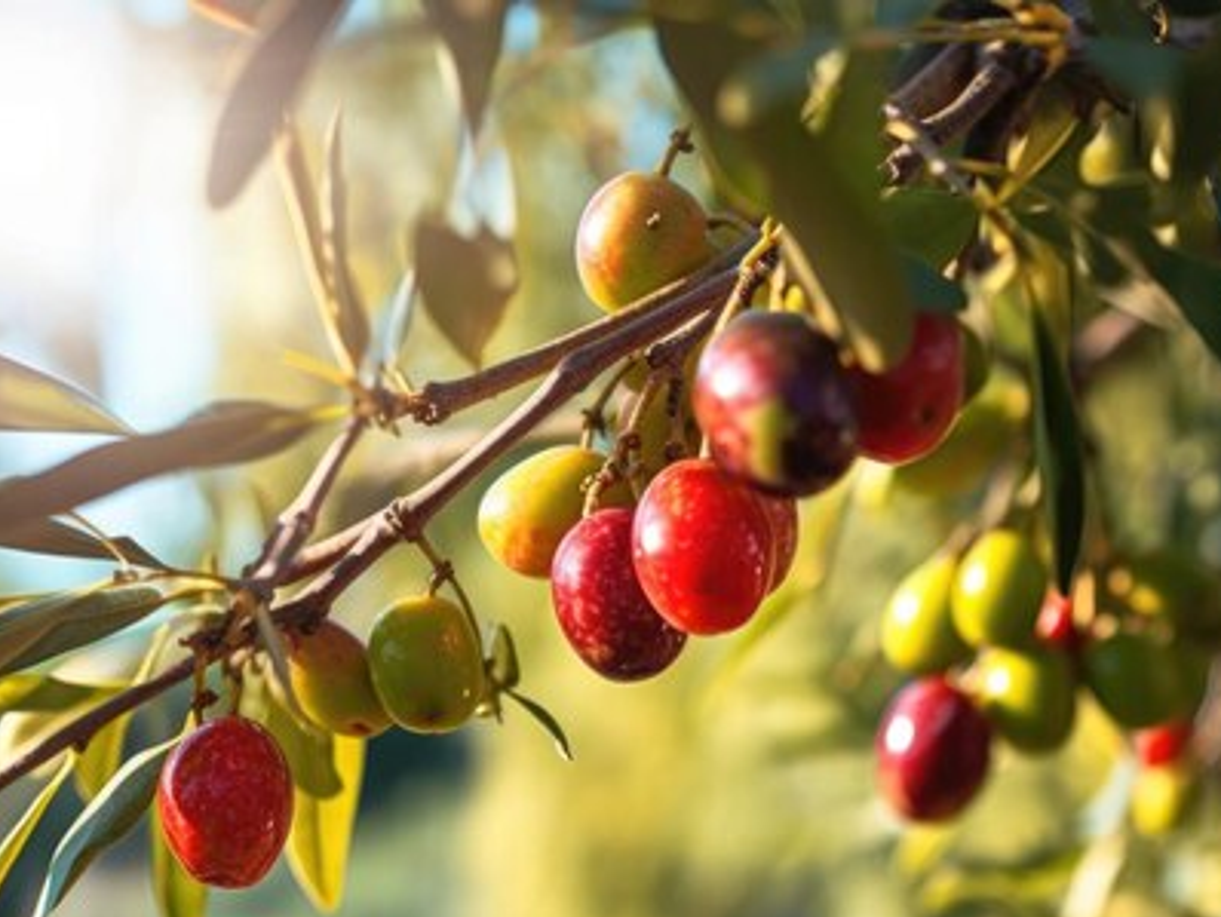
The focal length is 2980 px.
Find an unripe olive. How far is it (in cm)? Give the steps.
Position in the image: (427, 663)
Edges: (409, 599), (446, 731)
Size in pixels = √((446 - 409)² + (731 - 599)²) = 137 px
True size ≈ 2.2 cm
Distance = focal length · true size / size in pixels = 2980 · 2.2 / 137 = 47.9 cm
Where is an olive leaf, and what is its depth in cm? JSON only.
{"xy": [7, 501], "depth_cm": 37.5}
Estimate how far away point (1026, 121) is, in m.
0.46
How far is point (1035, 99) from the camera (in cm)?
46.1
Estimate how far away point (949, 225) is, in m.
0.43
